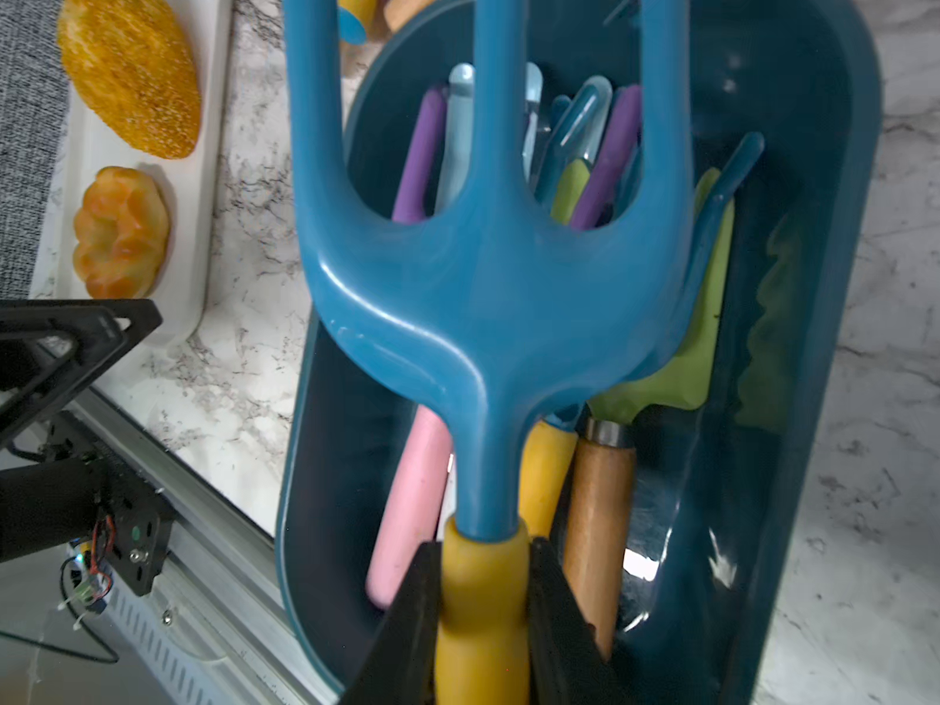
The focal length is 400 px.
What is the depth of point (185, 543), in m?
0.299
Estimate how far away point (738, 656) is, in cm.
10.0
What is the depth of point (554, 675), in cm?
6.1
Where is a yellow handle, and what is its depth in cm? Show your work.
Location: (482, 667)
Opposite edges: (440, 611), (526, 611)
Size in pixels = 526 - 440 = 86 px
True size ≈ 1.6 cm
Distance from the camera = focal length * true size / size in pixels = 400 * 1.6 / 86 = 7.4 cm
